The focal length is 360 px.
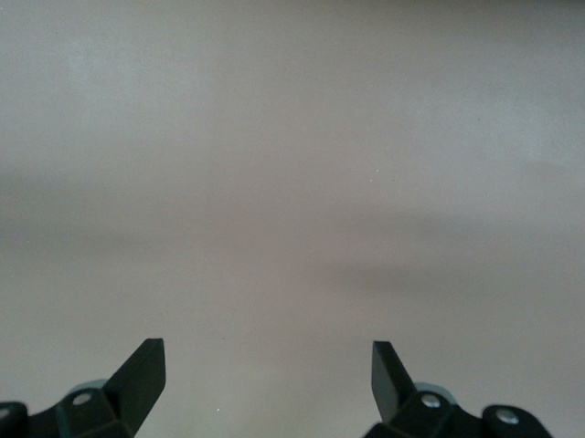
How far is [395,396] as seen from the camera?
11.5 centimetres

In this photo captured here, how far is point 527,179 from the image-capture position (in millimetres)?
530

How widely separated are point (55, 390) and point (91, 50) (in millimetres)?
538

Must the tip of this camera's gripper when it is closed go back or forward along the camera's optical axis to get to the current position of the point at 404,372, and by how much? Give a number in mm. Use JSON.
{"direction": "back", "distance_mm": 43}

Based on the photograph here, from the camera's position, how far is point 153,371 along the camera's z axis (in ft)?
0.456

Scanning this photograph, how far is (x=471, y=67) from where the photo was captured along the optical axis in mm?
493

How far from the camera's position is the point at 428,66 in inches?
19.34

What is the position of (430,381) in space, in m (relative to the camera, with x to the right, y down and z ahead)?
(0.231, 0.275, 0.597)

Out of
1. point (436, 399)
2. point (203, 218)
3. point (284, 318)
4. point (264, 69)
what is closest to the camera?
point (436, 399)

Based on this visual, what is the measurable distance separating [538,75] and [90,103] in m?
0.632

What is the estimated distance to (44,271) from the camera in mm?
538

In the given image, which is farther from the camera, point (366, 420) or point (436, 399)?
point (366, 420)

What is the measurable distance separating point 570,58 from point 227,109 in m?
0.489

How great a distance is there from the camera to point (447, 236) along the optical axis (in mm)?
546

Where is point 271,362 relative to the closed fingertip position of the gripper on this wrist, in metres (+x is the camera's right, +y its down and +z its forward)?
(-0.029, 0.176, 0.419)

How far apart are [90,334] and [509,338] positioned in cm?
68.5

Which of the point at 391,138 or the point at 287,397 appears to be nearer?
the point at 391,138

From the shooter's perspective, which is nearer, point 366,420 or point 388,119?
point 388,119

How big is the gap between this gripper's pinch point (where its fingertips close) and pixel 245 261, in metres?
0.387

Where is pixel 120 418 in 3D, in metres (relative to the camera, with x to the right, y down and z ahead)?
(-0.057, 0.065, 0.115)

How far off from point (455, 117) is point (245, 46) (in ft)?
1.028

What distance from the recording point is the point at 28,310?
0.551 meters

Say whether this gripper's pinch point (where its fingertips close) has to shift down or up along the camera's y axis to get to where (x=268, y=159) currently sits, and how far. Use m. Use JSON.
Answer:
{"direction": "up", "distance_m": 0.148}

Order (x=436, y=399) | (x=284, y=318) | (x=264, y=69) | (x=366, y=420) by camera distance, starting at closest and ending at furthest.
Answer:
(x=436, y=399) < (x=264, y=69) < (x=284, y=318) < (x=366, y=420)

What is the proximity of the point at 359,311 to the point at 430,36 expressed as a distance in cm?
41.8

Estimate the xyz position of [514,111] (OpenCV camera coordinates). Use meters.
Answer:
(0.318, -0.158, 0.508)

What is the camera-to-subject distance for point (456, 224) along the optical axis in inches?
21.34
